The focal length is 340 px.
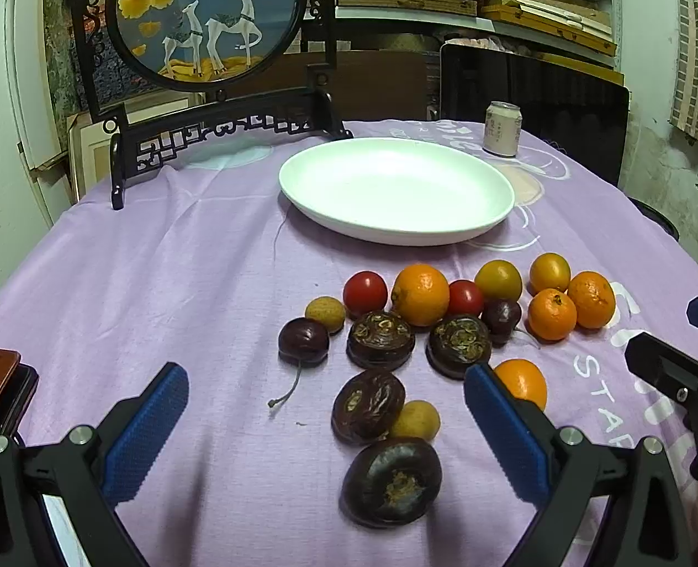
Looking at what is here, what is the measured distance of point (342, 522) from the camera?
0.130 metres

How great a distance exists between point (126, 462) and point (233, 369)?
0.441ft

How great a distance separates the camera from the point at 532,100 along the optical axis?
1027 millimetres

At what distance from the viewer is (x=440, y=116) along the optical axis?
1.157 meters

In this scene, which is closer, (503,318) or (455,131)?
(503,318)

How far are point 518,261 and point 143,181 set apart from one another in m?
0.523

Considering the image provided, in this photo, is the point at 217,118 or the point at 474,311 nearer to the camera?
the point at 474,311

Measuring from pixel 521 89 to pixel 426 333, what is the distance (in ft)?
4.067

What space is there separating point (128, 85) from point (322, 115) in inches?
43.67

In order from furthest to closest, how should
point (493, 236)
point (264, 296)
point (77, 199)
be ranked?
1. point (77, 199)
2. point (493, 236)
3. point (264, 296)

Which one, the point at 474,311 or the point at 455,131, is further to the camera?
the point at 455,131

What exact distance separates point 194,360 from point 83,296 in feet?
0.491

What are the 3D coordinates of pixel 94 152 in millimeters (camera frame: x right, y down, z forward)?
(-1034, -530, 1023)

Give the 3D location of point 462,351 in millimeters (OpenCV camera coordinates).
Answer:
(66, 40, 188)

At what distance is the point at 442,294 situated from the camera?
8.31 inches

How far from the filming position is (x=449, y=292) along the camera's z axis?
21.6 centimetres

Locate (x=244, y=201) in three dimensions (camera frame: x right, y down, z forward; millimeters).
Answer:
(-121, -95, 373)

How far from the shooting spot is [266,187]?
0.405 m

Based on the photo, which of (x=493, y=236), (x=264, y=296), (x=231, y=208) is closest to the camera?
(x=264, y=296)

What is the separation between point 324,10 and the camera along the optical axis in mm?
420

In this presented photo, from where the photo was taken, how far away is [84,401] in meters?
0.162

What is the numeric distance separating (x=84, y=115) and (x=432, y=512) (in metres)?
1.578

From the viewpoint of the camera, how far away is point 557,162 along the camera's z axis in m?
0.497
